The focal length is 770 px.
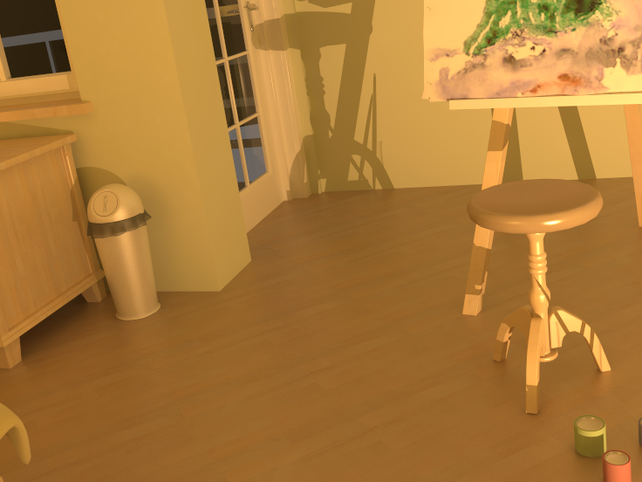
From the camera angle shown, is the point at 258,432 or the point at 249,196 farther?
the point at 249,196

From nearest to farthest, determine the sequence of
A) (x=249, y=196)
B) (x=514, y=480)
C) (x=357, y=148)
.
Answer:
(x=514, y=480), (x=249, y=196), (x=357, y=148)

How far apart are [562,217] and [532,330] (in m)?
0.37

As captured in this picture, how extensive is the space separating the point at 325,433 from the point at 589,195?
95 cm

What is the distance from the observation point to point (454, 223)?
362 cm

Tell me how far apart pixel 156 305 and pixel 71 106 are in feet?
2.87

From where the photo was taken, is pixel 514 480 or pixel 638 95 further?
pixel 638 95

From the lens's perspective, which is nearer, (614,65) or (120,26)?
(614,65)

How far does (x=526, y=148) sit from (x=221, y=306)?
1893 millimetres

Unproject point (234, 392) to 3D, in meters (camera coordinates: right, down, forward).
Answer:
(-0.27, 0.47, 2.42)

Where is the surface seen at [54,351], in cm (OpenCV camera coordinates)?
(-100, 41, 290)

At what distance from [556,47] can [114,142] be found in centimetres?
177

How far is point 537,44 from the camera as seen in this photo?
235cm

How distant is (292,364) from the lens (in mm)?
2541

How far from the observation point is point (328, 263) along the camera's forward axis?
133 inches

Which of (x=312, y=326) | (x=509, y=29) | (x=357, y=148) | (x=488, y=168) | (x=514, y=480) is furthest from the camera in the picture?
(x=357, y=148)

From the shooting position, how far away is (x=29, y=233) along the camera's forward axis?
2.94 m

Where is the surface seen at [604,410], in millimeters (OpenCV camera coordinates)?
(743, 444, 2057)

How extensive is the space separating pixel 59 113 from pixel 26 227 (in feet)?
1.66

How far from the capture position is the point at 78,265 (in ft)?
10.6

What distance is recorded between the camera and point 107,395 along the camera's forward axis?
252 centimetres

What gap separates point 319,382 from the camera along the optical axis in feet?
7.90

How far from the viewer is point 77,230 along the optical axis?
321cm
